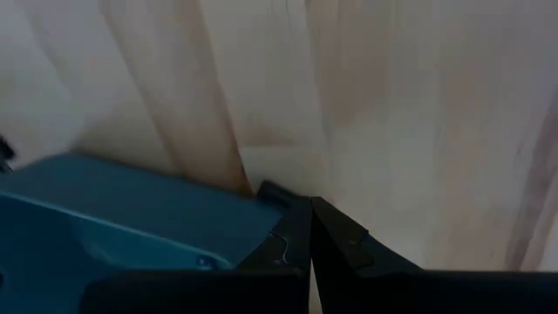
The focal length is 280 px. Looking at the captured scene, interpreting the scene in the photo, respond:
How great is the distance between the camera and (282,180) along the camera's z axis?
15.4 centimetres

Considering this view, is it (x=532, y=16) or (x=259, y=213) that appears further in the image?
(x=259, y=213)

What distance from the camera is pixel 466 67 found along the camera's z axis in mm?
103

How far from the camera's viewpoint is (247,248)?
0.12 meters

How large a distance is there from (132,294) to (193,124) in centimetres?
12.1

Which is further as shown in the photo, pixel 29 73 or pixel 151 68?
pixel 29 73

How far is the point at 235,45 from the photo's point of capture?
0.396 feet

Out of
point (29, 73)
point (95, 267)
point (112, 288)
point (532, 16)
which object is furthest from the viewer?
point (95, 267)

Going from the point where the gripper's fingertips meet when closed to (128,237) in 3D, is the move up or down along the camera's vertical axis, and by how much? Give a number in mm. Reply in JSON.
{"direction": "down", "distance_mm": 39}

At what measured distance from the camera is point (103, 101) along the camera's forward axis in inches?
6.18

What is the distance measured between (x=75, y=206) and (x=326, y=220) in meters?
0.12

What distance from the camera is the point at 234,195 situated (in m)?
0.16

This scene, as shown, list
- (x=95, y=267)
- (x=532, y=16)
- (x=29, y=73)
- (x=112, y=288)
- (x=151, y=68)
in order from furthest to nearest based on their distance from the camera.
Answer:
(x=95, y=267) → (x=29, y=73) → (x=151, y=68) → (x=532, y=16) → (x=112, y=288)

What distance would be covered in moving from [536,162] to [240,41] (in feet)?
0.43

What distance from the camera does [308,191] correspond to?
15.3 cm

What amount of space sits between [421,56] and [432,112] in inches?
0.93

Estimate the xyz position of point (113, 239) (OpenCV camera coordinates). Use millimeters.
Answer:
(-124, 60, 210)

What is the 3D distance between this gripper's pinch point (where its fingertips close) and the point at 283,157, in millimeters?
42

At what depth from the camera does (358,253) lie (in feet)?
0.21

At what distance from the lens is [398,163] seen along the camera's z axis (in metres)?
0.13

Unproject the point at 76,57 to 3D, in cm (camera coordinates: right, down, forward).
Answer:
(-10.6, -5.3, 14.6)

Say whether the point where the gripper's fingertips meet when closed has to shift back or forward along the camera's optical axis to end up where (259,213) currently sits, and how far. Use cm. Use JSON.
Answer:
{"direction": "forward", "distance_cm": 3.6}

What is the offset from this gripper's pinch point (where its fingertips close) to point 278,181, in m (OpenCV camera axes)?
(-0.012, -0.006, 0.046)

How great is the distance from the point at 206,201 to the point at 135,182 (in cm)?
4.2

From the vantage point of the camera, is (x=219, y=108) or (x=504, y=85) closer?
(x=504, y=85)

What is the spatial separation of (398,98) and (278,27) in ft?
0.18

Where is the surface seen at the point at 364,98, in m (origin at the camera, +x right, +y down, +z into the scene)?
(0.035, -0.025, 0.119)
